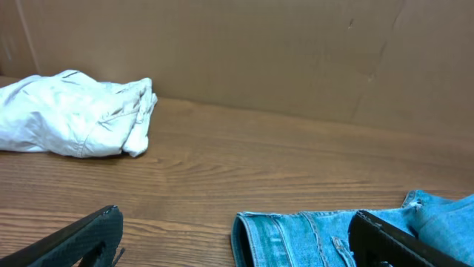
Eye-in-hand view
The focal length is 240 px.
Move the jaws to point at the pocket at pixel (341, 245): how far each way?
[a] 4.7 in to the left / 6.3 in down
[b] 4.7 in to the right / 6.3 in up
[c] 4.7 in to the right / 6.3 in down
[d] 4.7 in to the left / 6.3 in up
[c]
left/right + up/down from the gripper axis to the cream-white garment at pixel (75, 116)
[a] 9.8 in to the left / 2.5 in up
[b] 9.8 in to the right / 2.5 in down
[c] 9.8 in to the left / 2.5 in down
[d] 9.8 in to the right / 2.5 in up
[c]
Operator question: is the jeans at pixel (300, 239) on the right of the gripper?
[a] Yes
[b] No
[a]
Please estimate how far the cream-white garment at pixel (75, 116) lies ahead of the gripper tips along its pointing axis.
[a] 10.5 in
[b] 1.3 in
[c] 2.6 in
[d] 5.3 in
[a]
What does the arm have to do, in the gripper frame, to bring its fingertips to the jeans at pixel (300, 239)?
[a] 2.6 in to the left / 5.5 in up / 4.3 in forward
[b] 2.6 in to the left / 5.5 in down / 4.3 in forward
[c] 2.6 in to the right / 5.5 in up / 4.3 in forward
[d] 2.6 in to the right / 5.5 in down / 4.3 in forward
[d]
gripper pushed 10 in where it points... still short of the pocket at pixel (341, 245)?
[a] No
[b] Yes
[a]
